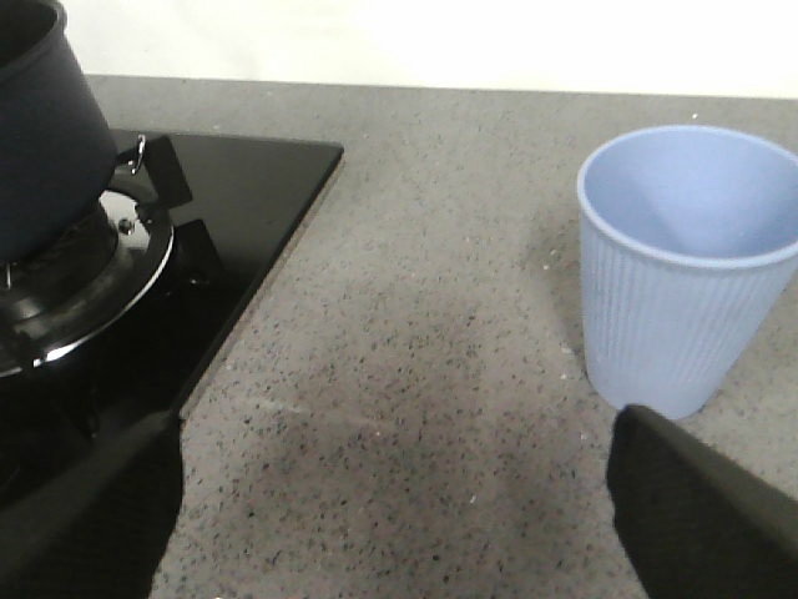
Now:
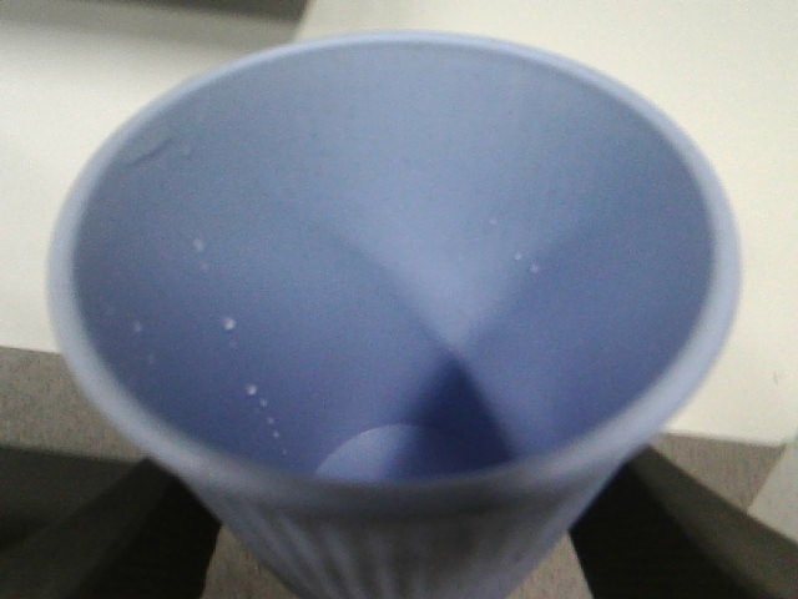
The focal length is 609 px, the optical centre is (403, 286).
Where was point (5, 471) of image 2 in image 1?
[219, 149]
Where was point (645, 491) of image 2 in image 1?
on the gripper
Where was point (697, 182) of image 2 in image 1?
out of view
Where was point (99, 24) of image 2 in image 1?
out of view
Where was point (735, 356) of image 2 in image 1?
out of view
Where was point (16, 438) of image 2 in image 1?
[226, 134]
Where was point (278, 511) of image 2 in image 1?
on the gripper
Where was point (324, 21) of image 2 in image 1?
out of view
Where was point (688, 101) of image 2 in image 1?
out of view
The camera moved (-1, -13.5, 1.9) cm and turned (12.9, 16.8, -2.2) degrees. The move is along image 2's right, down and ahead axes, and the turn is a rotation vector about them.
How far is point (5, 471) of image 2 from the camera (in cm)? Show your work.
Match in image 1: (219, 149)
Lens distortion: small
With the camera's turn undone = (219, 149) rotated by (-12.9, -16.8, 2.2) degrees = (10, 268)
Shift in y = 268 - 471 = -203 px
Pixels from centre = 268 - 286 = -18 px
Depth = (focal length · move down - pixels from centre · move ahead) / shift = (609 · (-13.5) - (-18) · 1.9) / (-203) = (-8221.5 - (-34.2)) / (-203) = -8187.3 / (-203) = 40.3 cm
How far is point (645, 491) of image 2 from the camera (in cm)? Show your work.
Match in image 1: it moves with the camera, so can't triangulate
Depth ≈ 8.9 cm
